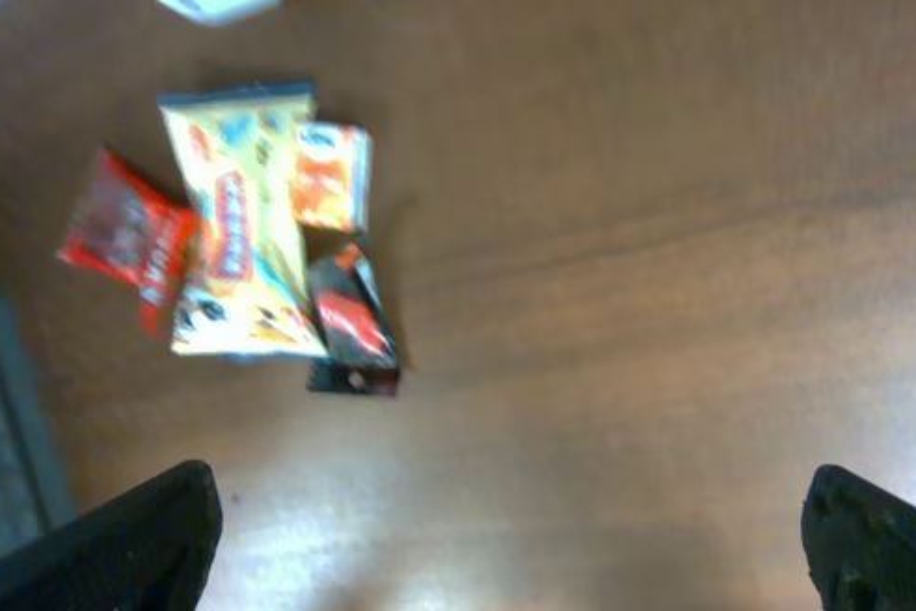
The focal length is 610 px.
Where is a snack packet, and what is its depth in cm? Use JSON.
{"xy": [229, 127], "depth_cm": 47.2}
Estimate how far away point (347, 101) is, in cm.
47.1
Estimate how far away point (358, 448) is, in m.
0.507
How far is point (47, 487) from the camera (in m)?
0.634
